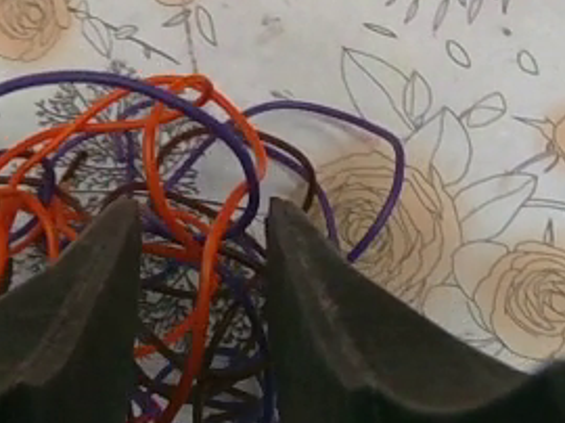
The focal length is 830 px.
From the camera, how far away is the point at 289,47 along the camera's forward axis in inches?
7.82

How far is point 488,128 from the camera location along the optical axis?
193mm

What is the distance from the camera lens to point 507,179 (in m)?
0.193

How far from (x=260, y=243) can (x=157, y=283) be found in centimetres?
2.6

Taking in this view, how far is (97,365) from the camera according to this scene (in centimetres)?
8.9

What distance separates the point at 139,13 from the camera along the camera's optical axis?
20.4 cm

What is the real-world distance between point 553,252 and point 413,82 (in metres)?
0.049

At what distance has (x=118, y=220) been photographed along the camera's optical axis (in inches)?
5.04

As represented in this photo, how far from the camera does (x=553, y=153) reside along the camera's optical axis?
19.1cm

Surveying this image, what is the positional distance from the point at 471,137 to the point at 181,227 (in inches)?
2.76

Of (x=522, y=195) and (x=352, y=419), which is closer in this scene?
(x=352, y=419)

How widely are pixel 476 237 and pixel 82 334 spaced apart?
12.7 centimetres

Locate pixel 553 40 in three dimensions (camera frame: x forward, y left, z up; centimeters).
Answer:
(19.0, -6.2, 3.9)

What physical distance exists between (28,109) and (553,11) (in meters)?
0.131

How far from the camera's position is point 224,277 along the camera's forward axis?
0.187m

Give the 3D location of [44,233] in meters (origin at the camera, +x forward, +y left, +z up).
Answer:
(0.199, 0.058, -0.005)

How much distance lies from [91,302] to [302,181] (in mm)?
110

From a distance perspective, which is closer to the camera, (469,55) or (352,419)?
(352,419)

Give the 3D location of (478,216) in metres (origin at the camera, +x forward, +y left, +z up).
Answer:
(0.194, -0.044, -0.001)

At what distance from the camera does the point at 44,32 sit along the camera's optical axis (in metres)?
0.208
